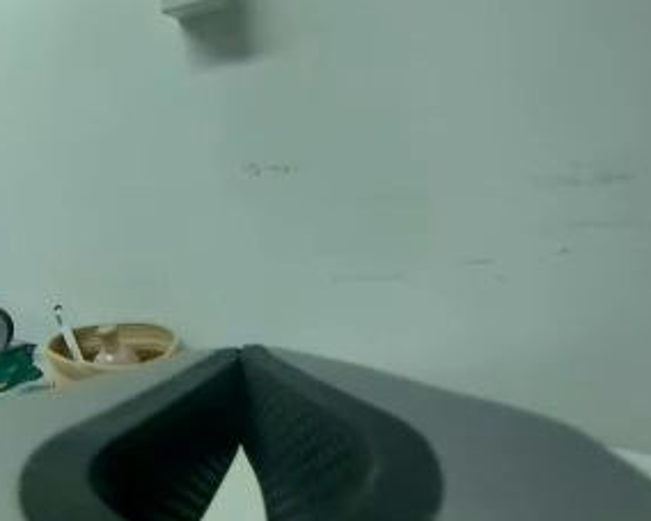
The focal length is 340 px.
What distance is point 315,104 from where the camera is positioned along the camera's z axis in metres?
0.41

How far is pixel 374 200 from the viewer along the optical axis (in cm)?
43.7

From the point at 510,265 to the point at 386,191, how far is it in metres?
0.18

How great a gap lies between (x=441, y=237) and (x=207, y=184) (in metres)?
0.32

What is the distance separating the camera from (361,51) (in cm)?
38.0

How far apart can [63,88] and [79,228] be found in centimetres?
25.2

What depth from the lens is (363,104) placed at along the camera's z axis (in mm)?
401

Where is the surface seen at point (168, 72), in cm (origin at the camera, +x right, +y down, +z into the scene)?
(-21.5, -26.3, 40.3)

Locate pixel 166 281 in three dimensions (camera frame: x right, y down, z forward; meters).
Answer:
(-0.241, 0.040, 0.503)

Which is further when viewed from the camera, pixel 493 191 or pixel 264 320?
pixel 264 320

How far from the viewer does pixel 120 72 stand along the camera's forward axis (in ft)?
1.33

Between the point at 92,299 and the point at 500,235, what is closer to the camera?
the point at 500,235

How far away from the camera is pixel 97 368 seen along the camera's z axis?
39.8 centimetres

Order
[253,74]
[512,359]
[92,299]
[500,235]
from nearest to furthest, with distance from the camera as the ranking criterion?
[253,74] < [500,235] < [512,359] < [92,299]

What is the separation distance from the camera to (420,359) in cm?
49.6

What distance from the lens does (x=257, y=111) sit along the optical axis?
1.353 ft

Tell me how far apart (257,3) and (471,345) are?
1.761 feet

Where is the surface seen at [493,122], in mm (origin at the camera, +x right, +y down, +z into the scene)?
(210, -154, 394)

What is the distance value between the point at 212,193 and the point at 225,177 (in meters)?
0.03

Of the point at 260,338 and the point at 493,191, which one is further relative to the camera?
the point at 260,338

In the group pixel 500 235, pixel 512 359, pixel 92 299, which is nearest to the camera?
pixel 500 235

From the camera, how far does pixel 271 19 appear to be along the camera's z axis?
0.37 metres

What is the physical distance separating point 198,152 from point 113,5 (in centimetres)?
29.1
